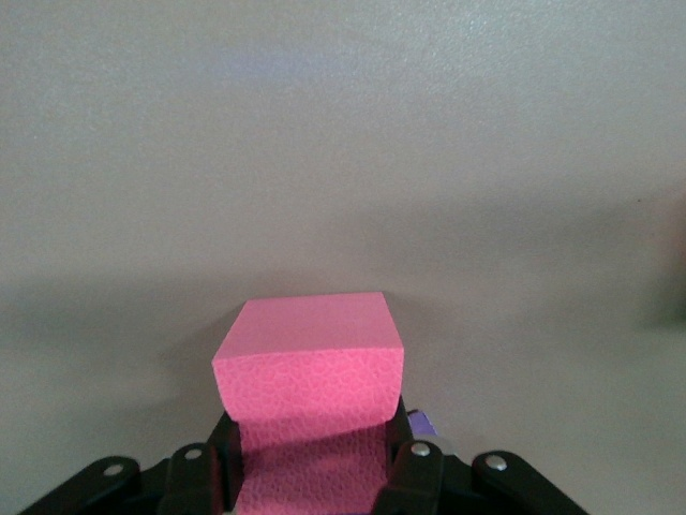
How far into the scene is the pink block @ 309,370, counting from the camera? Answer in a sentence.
Along the camera's viewing axis, the pink block @ 309,370 is 12.6 centimetres out.
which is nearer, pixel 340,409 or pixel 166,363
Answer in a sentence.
Comparing how far pixel 340,409 and pixel 166,363 are from the camera, the nearer is pixel 340,409.
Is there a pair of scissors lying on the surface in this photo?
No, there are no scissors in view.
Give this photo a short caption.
Gripper holding a pink foam block
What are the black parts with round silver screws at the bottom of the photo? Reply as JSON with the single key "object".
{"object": "gripper fingers"}
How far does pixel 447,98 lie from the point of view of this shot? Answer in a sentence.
From where the picture was taken, pixel 447,98 is about 16.8 centimetres away.
